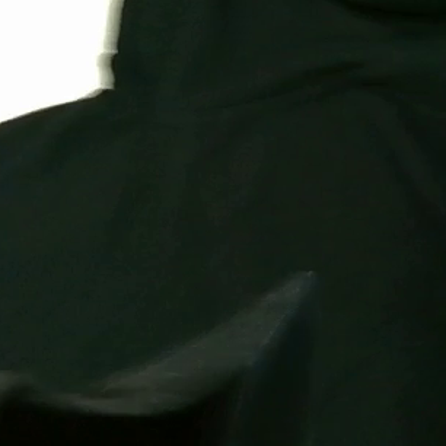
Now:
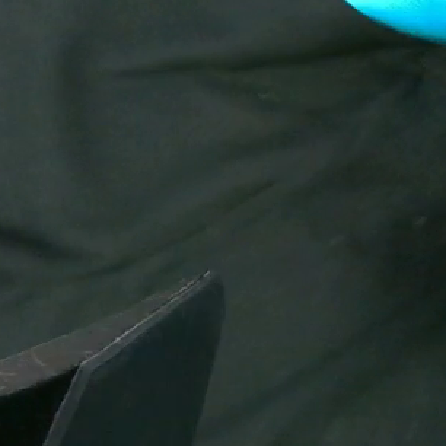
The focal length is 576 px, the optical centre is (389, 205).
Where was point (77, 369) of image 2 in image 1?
on the gripper
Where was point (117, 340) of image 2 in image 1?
on the gripper
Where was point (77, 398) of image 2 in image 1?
on the gripper
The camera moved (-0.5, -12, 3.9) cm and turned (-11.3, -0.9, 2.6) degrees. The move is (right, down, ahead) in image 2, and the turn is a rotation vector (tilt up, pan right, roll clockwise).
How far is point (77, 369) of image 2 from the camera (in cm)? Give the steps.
Match in image 1: it moves with the camera, so can't triangulate
Estimated depth ~ 8.3 cm
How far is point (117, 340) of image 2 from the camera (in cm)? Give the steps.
Match in image 1: it moves with the camera, so can't triangulate
Estimated depth ~ 9.6 cm
